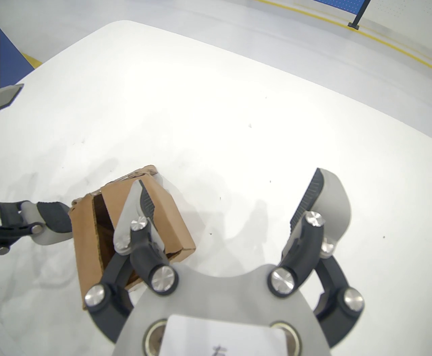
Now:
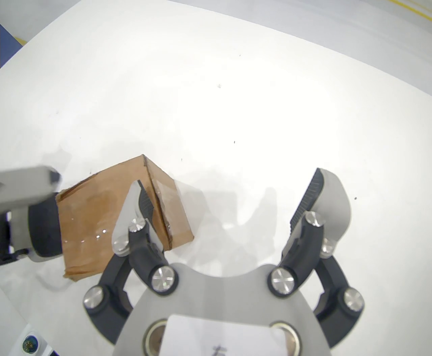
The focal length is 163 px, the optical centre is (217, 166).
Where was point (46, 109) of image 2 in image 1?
[70, 137]
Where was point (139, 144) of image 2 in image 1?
[176, 181]
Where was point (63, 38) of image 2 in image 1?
[86, 64]
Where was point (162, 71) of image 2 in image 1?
[194, 108]
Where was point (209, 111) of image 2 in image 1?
[243, 150]
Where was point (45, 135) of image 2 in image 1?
[70, 165]
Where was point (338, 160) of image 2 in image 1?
[365, 201]
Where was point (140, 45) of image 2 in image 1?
[169, 80]
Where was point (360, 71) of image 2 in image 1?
[372, 117]
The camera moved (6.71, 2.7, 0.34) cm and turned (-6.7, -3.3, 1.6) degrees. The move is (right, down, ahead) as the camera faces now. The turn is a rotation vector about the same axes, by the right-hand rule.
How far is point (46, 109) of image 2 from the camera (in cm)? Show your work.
Same point in image 1: (70, 137)
Lens distortion: too large to triangulate
Depth by eye ≈ 25.8 cm
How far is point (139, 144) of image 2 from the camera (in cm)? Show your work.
Same point in image 1: (176, 181)
Lens distortion: small
With the camera's turn undone = (176, 181) rotated by (6.7, 3.3, -1.6) degrees = (186, 163)
Parallax in x = 186 - 139 = 47 px
Pixels from centre = 186 - 217 = -31 px
Depth = (focal length × move right - pixels from centre × move ahead) / parallax = (163 × 6.71 - (-31) × 0.34) / 47 = (1093.73 - (-10.54)) / 47 = 1104.27 / 47 = 23.5 cm
